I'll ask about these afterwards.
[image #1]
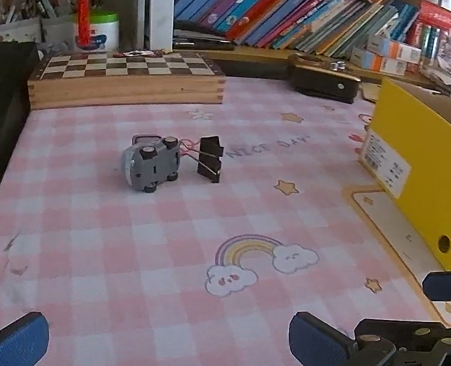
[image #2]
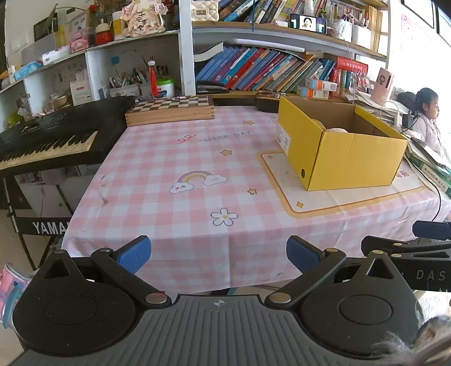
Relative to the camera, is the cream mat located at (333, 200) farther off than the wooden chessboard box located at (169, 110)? No.
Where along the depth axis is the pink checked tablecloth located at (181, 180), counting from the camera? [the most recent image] 39 cm.
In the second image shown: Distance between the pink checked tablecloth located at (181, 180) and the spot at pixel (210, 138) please 18 cm.
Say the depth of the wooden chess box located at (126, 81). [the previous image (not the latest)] 51 cm.
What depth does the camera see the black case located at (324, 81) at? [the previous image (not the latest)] 65 cm.
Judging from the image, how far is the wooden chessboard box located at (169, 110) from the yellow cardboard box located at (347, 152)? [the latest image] 51 cm.
